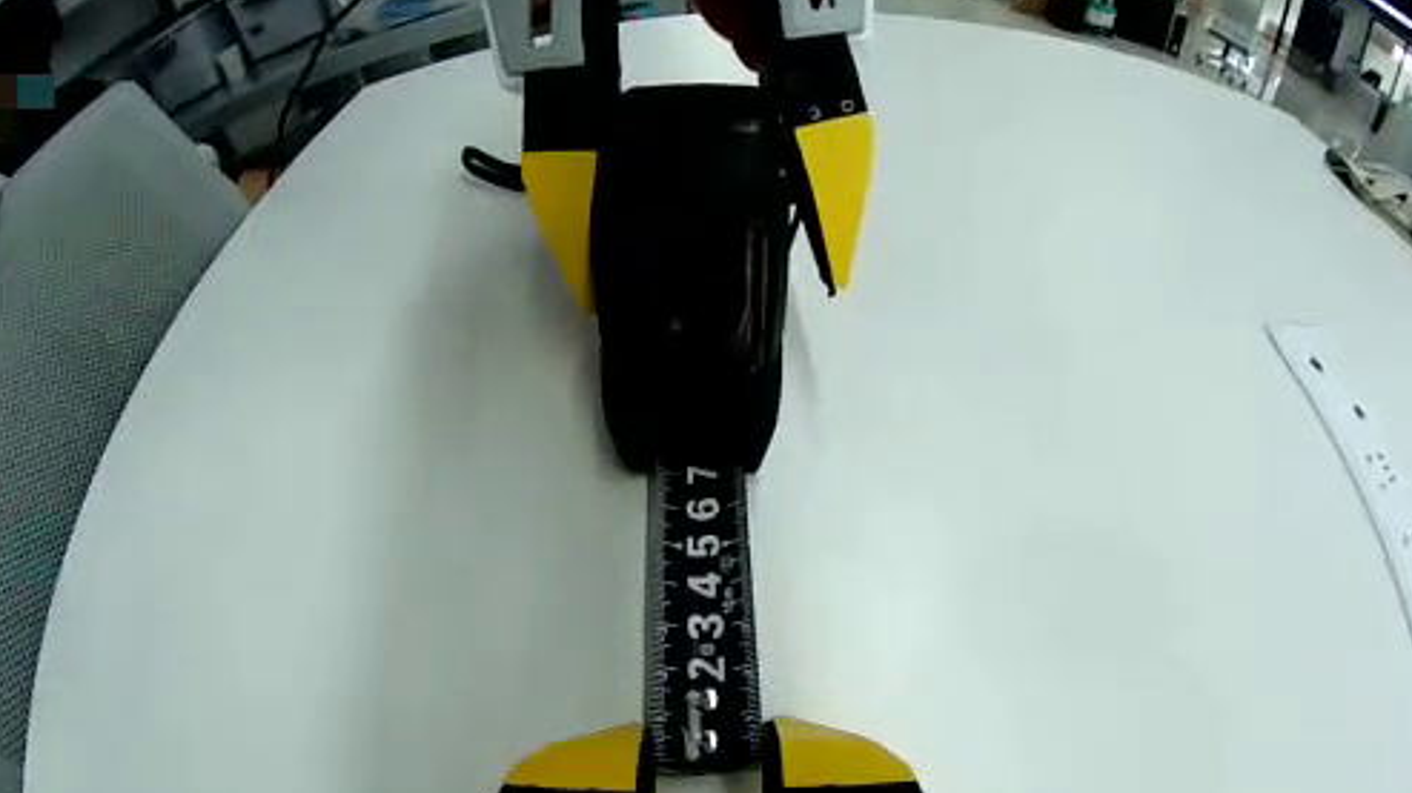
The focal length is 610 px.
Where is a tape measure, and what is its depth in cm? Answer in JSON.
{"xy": [700, 594], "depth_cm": 12.9}
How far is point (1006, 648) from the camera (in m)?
0.132
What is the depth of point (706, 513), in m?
0.140
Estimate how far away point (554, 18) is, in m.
0.123
